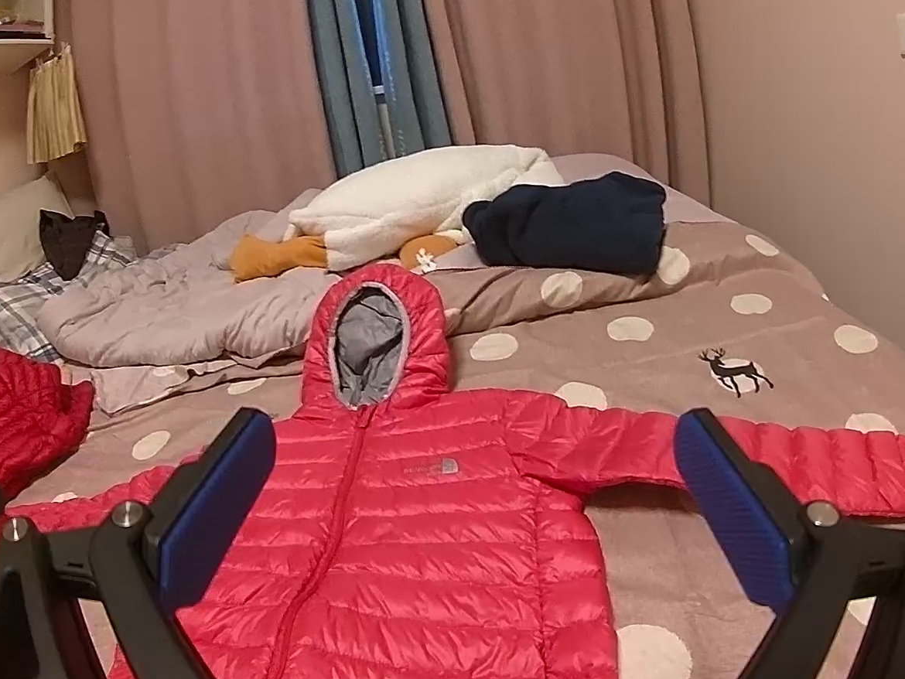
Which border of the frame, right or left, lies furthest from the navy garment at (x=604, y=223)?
Left.
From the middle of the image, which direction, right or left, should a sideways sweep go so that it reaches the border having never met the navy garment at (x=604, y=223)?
Left.
